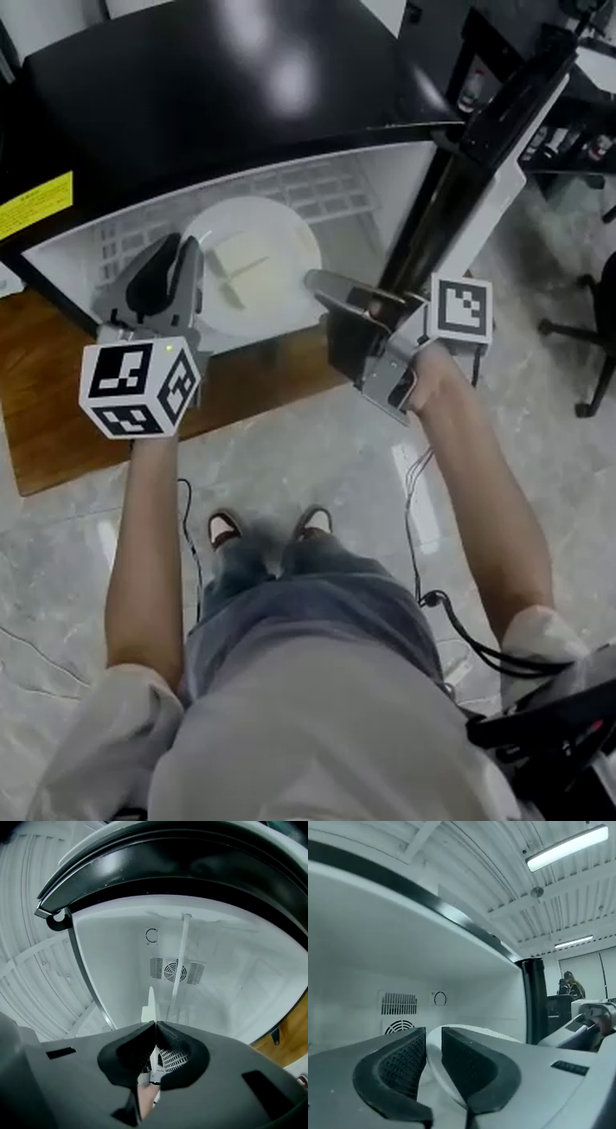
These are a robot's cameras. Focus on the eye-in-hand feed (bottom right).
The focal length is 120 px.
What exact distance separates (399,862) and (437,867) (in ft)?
2.112

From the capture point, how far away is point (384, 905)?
0.080 meters

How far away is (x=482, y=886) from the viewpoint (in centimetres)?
201.4

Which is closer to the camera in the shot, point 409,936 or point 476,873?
point 409,936

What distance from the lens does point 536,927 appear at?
3.389 meters

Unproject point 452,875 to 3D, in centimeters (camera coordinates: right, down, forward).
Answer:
(-8.1, -163.2, 171.7)

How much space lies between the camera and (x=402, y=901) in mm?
85

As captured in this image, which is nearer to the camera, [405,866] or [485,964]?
[485,964]

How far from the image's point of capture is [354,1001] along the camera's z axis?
0.191m

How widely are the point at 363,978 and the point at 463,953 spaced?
0.692 feet

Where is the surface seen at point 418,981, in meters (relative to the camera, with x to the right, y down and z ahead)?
(-0.117, 0.019, 0.320)

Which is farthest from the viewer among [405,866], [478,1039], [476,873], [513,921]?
[513,921]

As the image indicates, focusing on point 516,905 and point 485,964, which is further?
point 516,905

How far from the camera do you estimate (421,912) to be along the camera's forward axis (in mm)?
100

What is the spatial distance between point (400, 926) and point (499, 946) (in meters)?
0.171

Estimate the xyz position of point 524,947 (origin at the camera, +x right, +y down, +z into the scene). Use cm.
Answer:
(217.6, -91.5, 421.6)

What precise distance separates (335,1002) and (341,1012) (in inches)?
0.91

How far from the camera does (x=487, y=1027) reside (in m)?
0.317

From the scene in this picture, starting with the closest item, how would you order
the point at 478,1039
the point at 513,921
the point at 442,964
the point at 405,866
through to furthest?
the point at 478,1039
the point at 442,964
the point at 405,866
the point at 513,921

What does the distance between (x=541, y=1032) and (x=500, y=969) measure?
17.6 centimetres

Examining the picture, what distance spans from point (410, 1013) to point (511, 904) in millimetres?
2846

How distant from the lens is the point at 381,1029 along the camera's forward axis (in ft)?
0.739

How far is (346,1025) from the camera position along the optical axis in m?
0.172
